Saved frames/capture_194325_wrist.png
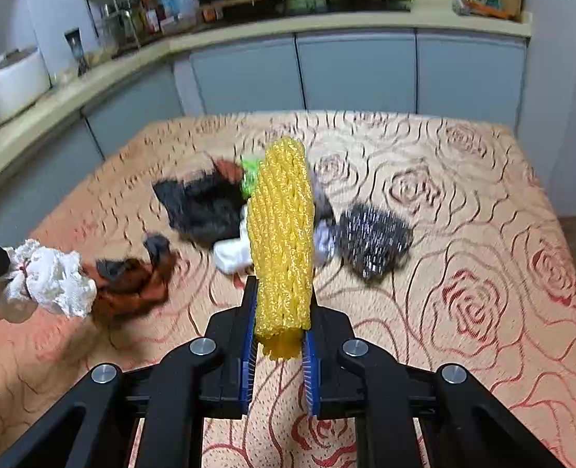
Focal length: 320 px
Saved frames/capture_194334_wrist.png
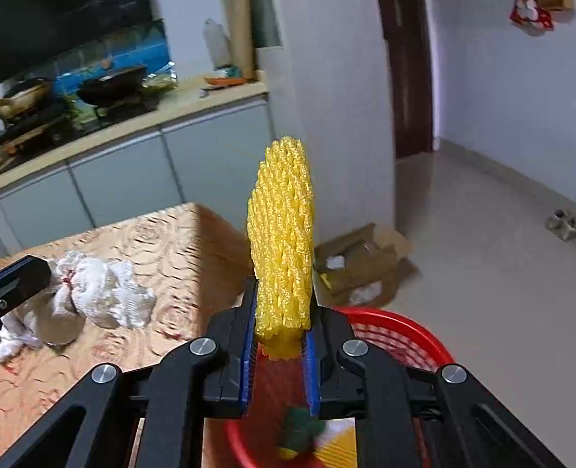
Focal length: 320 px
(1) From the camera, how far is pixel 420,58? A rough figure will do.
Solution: 70 inches
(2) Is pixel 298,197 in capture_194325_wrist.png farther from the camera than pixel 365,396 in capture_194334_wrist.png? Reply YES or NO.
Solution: YES
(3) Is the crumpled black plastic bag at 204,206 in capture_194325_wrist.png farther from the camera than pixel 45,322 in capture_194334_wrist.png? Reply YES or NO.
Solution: YES
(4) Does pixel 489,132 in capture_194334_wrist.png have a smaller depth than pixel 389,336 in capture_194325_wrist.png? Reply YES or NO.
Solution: NO
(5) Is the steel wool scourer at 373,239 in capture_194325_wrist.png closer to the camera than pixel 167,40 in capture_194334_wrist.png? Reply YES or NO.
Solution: YES
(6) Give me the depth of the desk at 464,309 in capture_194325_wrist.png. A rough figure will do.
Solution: 8 inches
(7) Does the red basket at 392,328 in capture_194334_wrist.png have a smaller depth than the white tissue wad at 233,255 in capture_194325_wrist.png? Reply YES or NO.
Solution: NO
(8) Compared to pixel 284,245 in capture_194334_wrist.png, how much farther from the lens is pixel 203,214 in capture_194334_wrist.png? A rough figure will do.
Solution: 18 inches
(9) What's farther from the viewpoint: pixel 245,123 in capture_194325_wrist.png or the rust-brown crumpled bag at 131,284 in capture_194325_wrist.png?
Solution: pixel 245,123 in capture_194325_wrist.png
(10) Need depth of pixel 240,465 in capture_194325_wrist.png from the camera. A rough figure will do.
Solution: 6 inches
